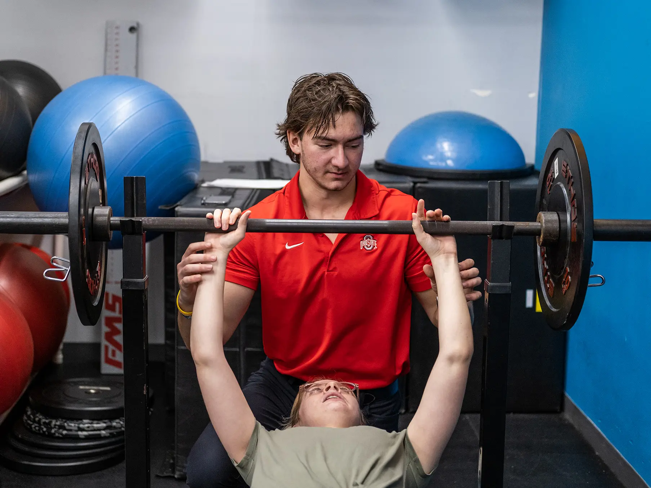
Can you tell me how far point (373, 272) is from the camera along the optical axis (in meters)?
1.98

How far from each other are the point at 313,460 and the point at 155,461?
58.7 inches

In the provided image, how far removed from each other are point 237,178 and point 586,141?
150 cm

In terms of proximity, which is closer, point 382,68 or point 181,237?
point 181,237

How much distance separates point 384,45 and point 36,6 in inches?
71.0

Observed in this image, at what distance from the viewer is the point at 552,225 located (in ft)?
5.22

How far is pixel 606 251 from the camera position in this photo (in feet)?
8.82

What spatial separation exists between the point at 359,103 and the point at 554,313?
76cm

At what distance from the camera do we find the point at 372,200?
205 centimetres

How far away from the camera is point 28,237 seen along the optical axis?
339 cm

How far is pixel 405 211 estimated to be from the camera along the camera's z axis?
2.04 metres

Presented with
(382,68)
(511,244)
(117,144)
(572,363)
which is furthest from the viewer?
(382,68)

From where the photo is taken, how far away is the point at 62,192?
259 cm

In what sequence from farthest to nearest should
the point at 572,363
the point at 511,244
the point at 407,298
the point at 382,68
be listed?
1. the point at 382,68
2. the point at 572,363
3. the point at 407,298
4. the point at 511,244

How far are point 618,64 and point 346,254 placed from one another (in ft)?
4.56

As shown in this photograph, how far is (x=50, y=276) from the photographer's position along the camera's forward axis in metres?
3.10

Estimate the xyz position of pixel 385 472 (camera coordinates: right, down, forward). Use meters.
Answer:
(0.13, 0.49, 1.46)

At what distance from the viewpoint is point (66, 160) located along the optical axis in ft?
8.41

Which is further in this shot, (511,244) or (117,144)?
(117,144)

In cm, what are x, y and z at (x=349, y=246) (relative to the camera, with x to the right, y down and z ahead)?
(7, 1, 199)

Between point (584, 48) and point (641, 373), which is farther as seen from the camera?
point (584, 48)

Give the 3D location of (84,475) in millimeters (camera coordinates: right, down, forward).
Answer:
(-921, 883, 2592)

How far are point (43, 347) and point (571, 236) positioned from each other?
235 cm
